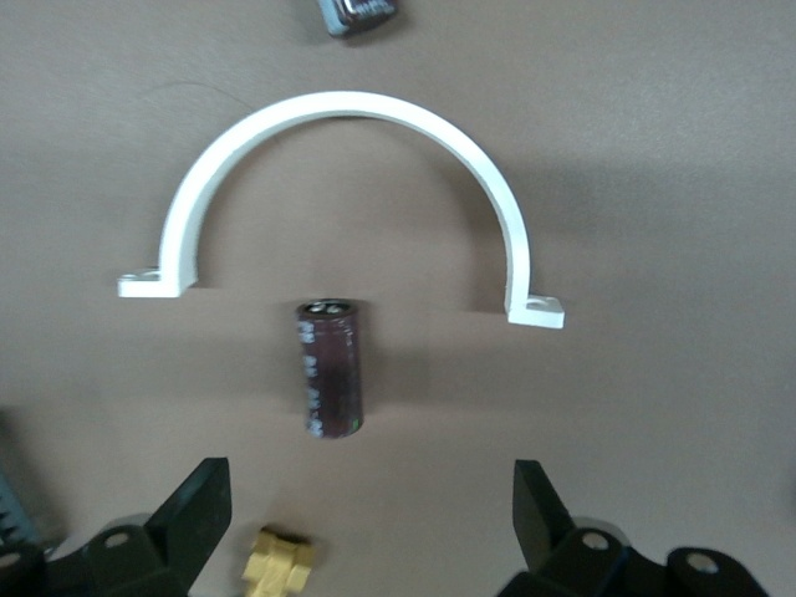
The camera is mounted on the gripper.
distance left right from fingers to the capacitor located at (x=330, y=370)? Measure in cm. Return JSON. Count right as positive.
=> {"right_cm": -2}
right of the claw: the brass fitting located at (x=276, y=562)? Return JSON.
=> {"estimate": false}
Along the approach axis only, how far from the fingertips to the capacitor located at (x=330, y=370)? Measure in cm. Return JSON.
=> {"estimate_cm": 6}
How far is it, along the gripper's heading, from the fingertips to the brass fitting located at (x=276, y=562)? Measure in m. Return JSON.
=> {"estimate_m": 0.09}
